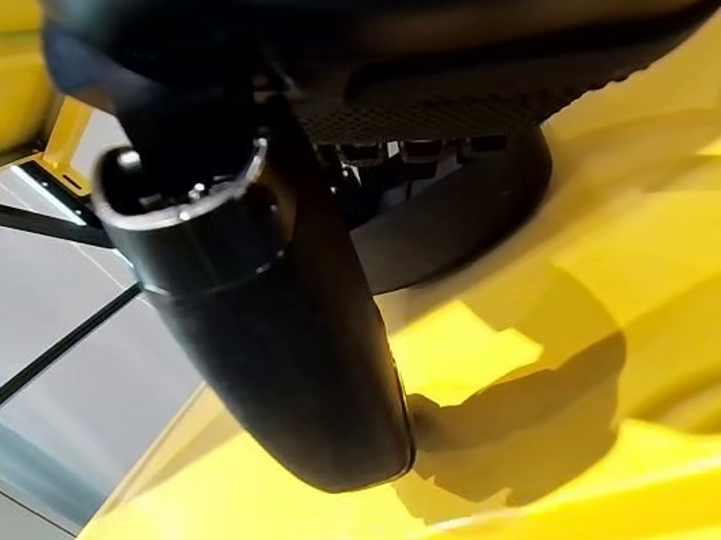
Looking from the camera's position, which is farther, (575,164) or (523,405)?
(575,164)

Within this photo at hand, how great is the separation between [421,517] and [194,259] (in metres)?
0.078

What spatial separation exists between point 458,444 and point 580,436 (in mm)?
30

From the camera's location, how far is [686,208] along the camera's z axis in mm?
103

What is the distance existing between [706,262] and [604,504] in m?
0.058

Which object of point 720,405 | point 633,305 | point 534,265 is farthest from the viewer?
point 534,265

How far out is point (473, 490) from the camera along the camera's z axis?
8.5cm

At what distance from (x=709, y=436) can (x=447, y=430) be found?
5.7cm

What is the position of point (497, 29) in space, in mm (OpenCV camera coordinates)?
(15, -26, 45)

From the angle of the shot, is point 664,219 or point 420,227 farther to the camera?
point 420,227

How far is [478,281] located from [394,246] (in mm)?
36

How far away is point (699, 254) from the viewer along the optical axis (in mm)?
89

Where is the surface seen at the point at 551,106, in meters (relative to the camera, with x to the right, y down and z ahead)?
(0.028, -0.024, 0.061)

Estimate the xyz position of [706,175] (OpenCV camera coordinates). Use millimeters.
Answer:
(94, -26, 107)

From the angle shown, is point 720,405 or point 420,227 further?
point 420,227

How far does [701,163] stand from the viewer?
0.367 feet

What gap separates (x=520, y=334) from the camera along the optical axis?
112 millimetres

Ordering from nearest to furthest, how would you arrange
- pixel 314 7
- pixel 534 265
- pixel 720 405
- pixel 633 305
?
pixel 314 7 → pixel 720 405 → pixel 633 305 → pixel 534 265

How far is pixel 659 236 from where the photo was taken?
0.102m

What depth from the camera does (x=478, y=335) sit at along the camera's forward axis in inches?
4.96

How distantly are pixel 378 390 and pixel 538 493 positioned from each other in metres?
0.039

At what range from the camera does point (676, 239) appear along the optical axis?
97mm

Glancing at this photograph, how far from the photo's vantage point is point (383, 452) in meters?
0.073
